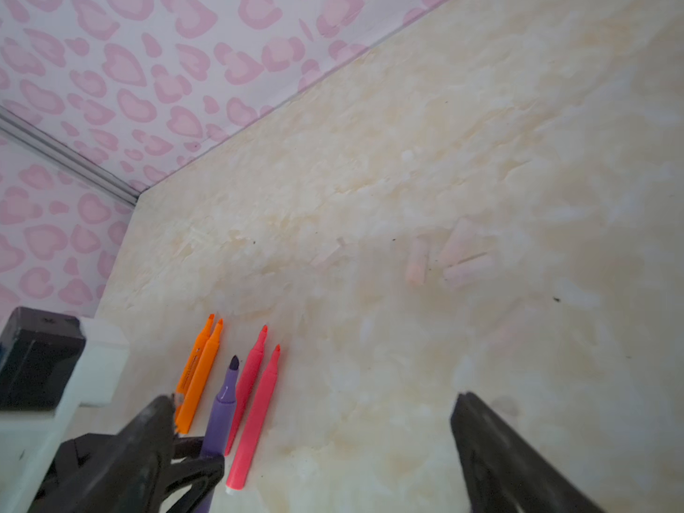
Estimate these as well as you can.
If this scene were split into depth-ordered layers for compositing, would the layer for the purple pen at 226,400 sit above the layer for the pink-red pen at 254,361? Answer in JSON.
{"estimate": "yes"}
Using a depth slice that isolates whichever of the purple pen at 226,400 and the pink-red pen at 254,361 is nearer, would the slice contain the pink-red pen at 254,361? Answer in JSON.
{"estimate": "no"}
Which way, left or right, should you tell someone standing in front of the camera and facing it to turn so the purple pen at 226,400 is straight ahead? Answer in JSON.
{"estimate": "right"}
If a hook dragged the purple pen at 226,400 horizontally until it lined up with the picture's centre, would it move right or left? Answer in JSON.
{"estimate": "right"}
